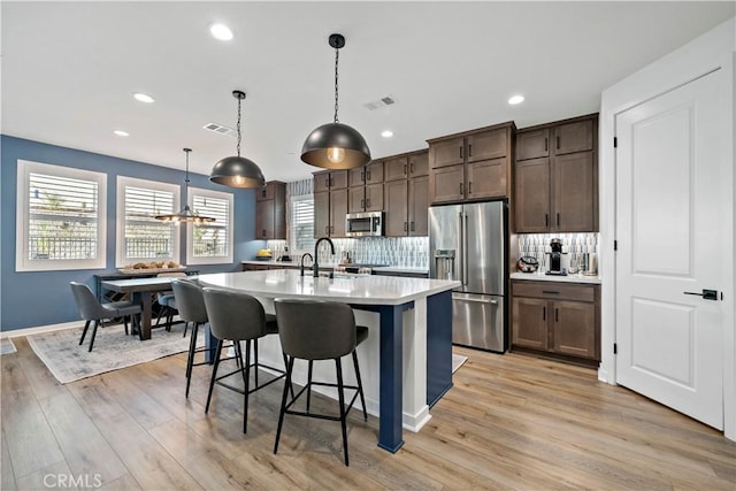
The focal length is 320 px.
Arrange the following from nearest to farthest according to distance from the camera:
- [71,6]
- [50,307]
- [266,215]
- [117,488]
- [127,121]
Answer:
[117,488] → [71,6] → [127,121] → [50,307] → [266,215]

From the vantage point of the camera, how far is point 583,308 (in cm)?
333

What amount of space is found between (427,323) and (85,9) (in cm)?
306

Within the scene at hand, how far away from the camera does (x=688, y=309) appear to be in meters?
2.39

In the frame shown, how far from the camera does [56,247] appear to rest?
15.4 feet

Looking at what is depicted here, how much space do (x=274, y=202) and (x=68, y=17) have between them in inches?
199

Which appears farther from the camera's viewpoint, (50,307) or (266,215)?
(266,215)

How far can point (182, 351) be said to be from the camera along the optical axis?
12.3 feet

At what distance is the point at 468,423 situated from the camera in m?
2.26

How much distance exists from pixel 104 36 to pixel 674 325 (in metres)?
4.70

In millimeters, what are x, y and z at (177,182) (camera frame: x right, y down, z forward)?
(-3543, -1177, 6012)

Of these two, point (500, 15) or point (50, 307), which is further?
point (50, 307)

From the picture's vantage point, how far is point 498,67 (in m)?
2.67

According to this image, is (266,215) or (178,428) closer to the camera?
(178,428)

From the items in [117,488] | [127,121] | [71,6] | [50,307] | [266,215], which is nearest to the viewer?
[117,488]

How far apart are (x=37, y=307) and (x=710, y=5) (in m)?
7.56

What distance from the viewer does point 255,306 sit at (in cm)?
211

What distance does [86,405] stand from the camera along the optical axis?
246 centimetres

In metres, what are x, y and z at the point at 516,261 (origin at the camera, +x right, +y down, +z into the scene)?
(1.89, 0.20, 4.09)

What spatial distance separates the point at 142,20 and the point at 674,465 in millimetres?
4228

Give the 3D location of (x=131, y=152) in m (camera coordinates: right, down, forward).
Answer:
(-3.64, -1.44, 4.98)

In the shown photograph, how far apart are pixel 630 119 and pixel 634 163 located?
40 cm

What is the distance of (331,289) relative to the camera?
226cm
